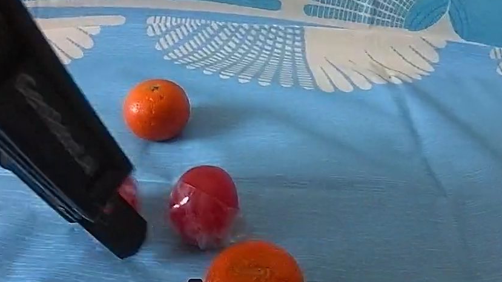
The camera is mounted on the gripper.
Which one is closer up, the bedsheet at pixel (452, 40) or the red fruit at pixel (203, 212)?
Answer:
The red fruit.
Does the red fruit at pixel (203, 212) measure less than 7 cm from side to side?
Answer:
Yes.
